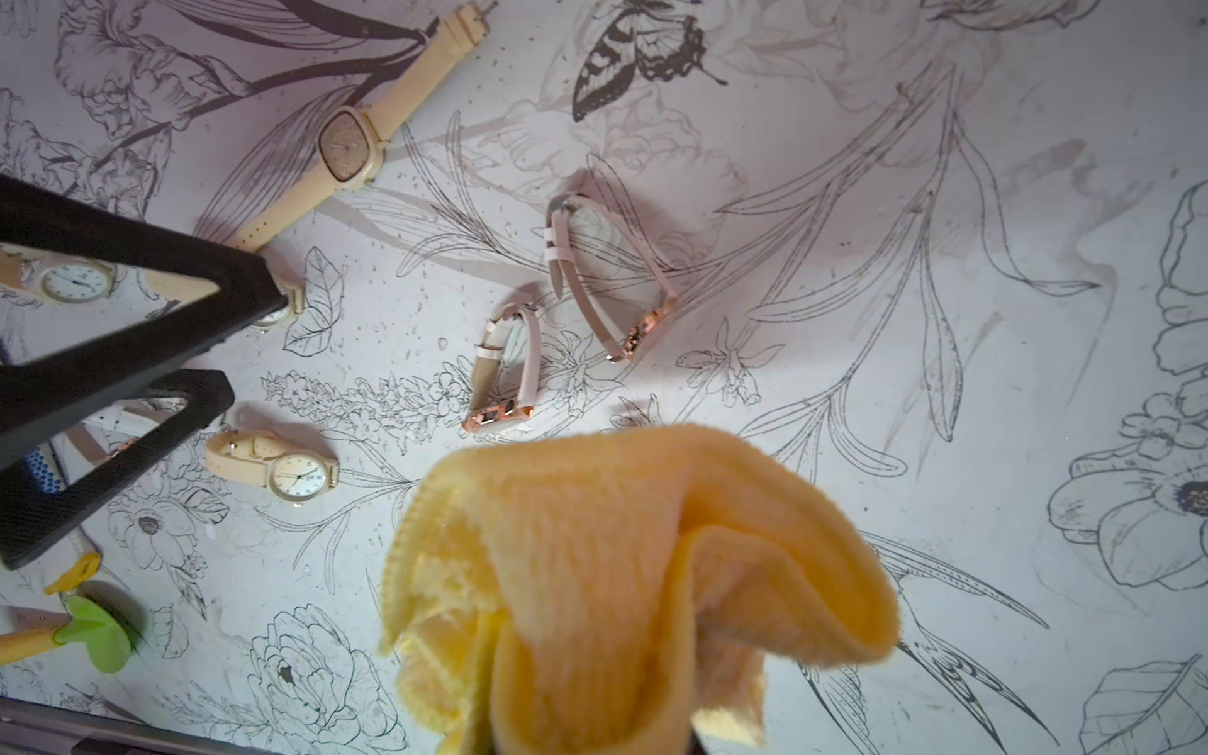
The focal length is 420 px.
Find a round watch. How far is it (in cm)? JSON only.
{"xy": [258, 460], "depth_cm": 25.4}
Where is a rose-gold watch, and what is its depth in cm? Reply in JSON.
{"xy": [560, 253], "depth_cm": 19.3}
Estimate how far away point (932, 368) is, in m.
0.176
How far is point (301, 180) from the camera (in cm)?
23.6
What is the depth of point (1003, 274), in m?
0.164
